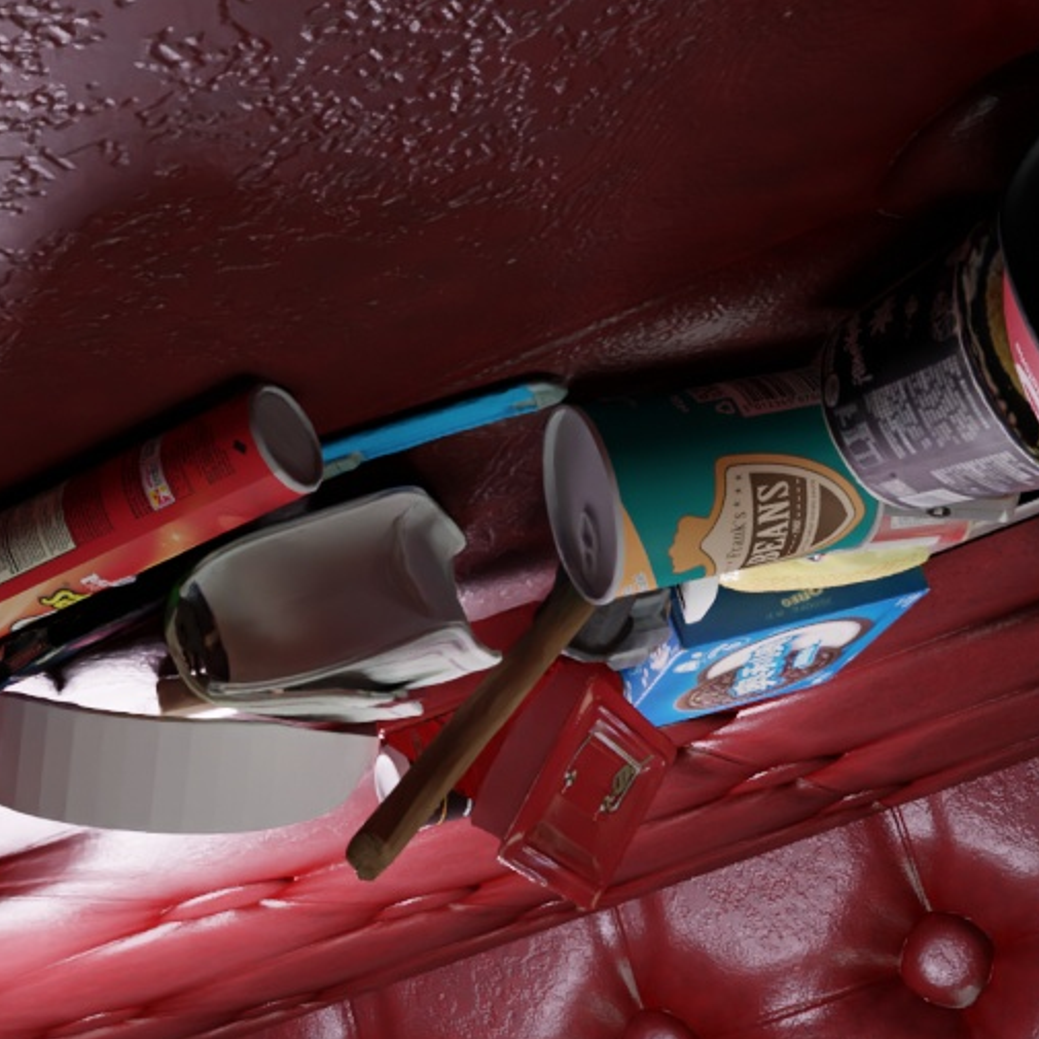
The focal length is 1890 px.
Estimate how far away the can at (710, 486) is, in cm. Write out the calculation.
Opposite edges: (547, 512), (837, 443)
Physical span: about 15.0 cm
Span in the image = sqrt((837 - 547)^2 + (512 - 443)^2) = 298 px
Depth = focal length * physical span / span in the image = 1890 * 15.0 / 298 = 95.1 cm
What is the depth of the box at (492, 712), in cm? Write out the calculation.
Opposite edges: (346, 850), (663, 590)
Physical span: about 25.3 cm
Span in the image = sqrt((663 - 346)^2 + (850 - 590)^2) = 410 px
Depth = focal length * physical span / span in the image = 1890 * 25.3 / 410 = 116.6 cm
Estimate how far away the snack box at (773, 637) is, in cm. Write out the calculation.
Opposite edges: (620, 670), (917, 601)
Physical span: about 22.7 cm
Span in the image = sqrt((917 - 620)^2 + (670 - 601)^2) = 305 px
Depth = focal length * physical span / span in the image = 1890 * 22.7 / 305 = 140.7 cm
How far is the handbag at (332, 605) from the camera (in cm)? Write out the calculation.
Opposite edges: (168, 655), (497, 655)
Physical span: about 17.0 cm
Span in the image = 497 - 168 = 329 px
Depth = focal length * physical span / span in the image = 1890 * 17.0 / 329 = 97.7 cm
